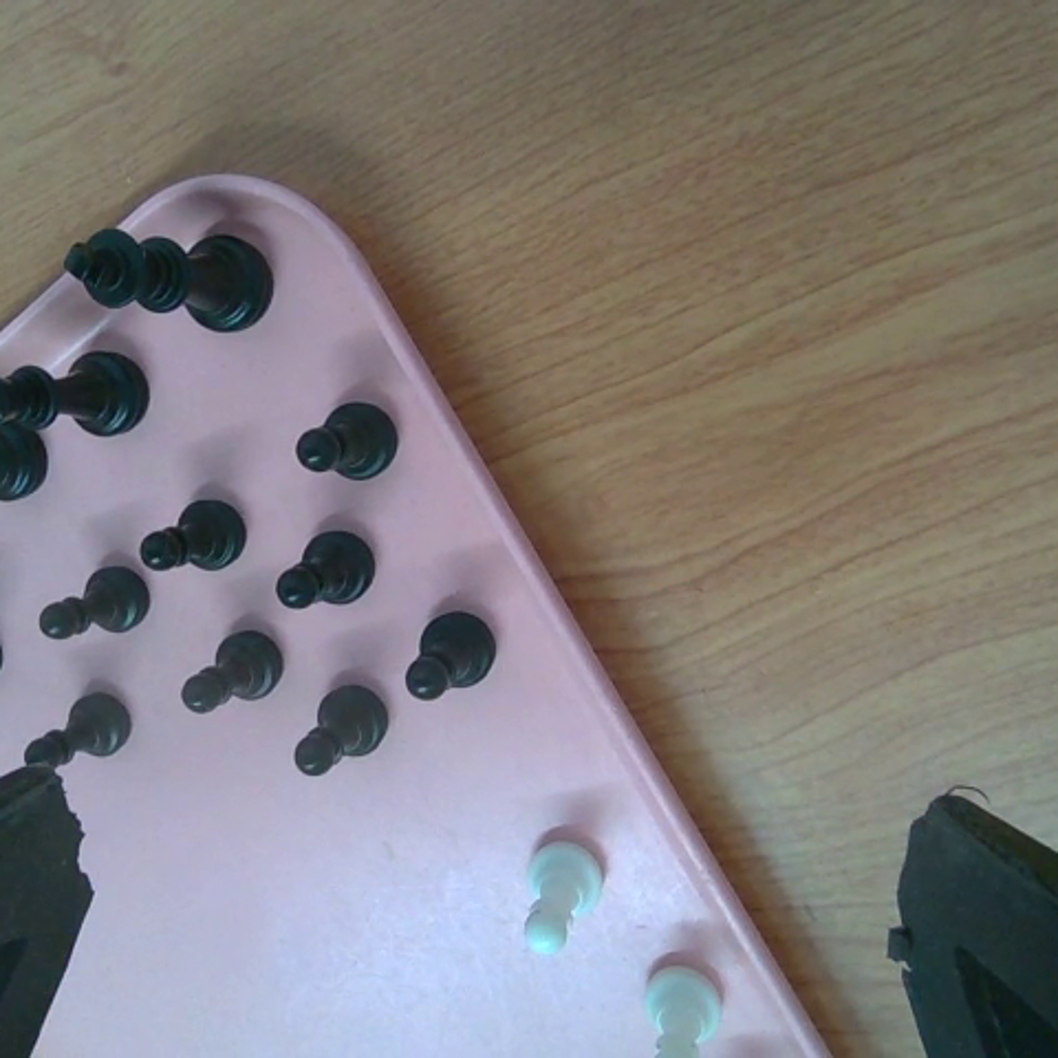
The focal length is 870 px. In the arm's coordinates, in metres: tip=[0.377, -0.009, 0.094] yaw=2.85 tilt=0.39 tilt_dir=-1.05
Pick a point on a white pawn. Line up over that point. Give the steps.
White pawn: pixel (567, 880)
Spot straight below the gripper: (620, 624)
Gap right in the image ~ -0.008 m
Gap up in the image ~ -0.054 m
Image right, in the arm's axes = (cos(yaw), sin(yaw)) = (cos(2.85), sin(2.85)) = (-0.958, 0.287)
Image up, in the arm's axes = (-sin(yaw), cos(yaw)) = (-0.287, -0.958)
Move = gap right * image right + gap up * image up = -0.008 * (-0.958, 0.287) + (-0.054) * (-0.287, -0.958) = (0.023, 0.049) m
New position = tip + move = (0.377, -0.009) + (0.023, 0.049) = (0.400, 0.040) m
Length of the move = sqrt(0.023**2 + 0.049**2) = 0.054 m
Lined up to begin with (within 0.02 m)? 0.054 >= 0.02, so no
